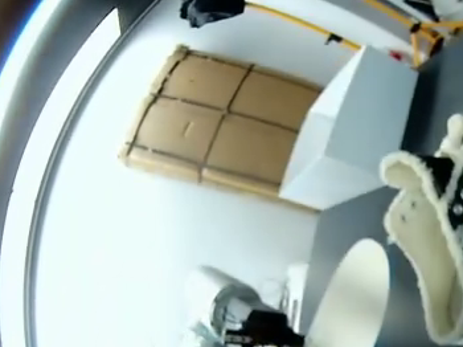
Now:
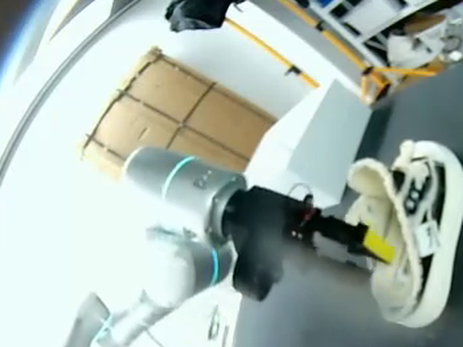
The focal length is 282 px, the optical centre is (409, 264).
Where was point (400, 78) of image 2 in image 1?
[451, 32]
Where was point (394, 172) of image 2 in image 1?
[438, 164]
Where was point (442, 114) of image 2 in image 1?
out of view
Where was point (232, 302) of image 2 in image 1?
[299, 277]
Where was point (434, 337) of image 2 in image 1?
out of view
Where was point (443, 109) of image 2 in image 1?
out of view
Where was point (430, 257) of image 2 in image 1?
out of view
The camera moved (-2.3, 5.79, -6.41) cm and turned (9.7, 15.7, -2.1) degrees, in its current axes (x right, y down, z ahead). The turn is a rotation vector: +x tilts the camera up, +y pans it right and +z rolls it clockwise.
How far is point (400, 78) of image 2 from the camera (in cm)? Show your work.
Same point in image 1: (451, 32)
Lens distortion: too large to triangulate
Depth ~ 209.4 cm
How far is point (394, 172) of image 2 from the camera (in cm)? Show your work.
Same point in image 1: (438, 164)
Lens distortion: too large to triangulate
Depth ~ 32.0 cm
